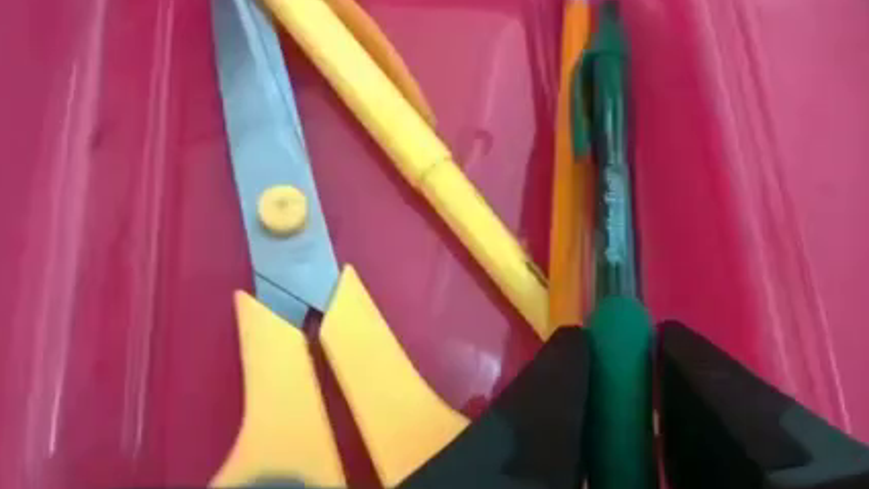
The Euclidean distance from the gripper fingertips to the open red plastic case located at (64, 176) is 113 mm.
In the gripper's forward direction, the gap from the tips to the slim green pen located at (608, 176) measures 22 mm.
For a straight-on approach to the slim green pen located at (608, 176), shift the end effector 3 mm right and 24 mm up.
